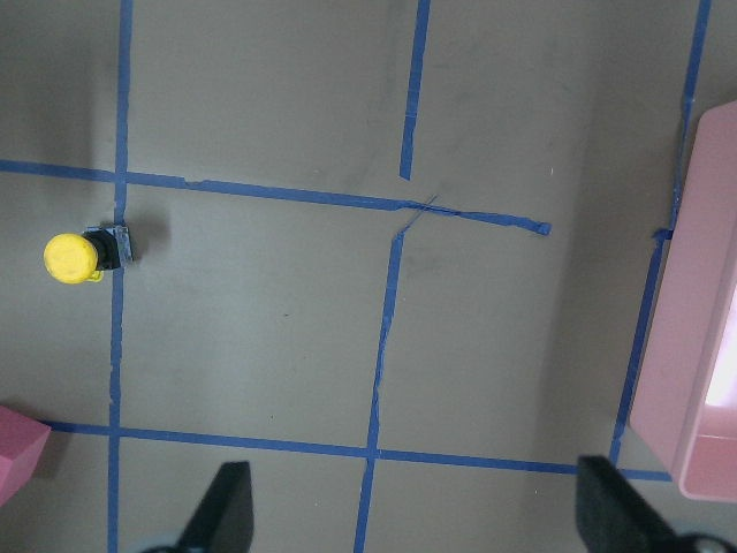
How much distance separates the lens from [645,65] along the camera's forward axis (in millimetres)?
453

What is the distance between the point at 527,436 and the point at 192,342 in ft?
1.072

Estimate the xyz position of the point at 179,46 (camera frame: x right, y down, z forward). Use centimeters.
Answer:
(-15.8, -19.2, 44.1)

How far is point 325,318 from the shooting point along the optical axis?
0.486 meters

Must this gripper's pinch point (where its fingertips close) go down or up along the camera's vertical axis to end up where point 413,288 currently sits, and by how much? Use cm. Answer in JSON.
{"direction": "up", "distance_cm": 4.9}

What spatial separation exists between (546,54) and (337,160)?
19.7 cm

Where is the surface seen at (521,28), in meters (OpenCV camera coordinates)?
(0.126, -0.209, 0.445)

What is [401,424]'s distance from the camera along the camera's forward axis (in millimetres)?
506

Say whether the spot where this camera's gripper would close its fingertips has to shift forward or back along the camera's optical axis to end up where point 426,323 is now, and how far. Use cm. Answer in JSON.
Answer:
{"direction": "forward", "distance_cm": 32.9}

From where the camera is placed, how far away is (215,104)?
1.477 ft

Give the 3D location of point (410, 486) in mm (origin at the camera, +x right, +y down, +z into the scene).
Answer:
(39, 202, 518)

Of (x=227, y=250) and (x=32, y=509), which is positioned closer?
(x=227, y=250)

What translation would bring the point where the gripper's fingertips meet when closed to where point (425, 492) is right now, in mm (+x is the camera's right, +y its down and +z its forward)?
(42, 150, 359)

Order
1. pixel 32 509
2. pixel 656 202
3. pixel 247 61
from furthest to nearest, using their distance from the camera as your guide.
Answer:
pixel 32 509 → pixel 656 202 → pixel 247 61

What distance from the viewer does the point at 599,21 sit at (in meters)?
0.446

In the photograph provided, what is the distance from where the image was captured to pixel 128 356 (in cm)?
48.8

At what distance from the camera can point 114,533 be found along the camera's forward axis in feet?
1.708

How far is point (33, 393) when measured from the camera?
49.3cm

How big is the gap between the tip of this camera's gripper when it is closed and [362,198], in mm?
333

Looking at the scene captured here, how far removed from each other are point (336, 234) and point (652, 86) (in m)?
0.299

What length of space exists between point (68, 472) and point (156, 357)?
0.482 ft

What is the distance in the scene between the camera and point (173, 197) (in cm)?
46.4

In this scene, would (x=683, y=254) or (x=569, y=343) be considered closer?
(x=683, y=254)

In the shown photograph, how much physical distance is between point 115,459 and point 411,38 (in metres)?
0.466

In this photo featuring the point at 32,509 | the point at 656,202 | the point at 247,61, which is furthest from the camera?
the point at 32,509

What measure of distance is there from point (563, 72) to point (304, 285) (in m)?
0.288

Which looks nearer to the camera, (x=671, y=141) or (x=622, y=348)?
(x=671, y=141)
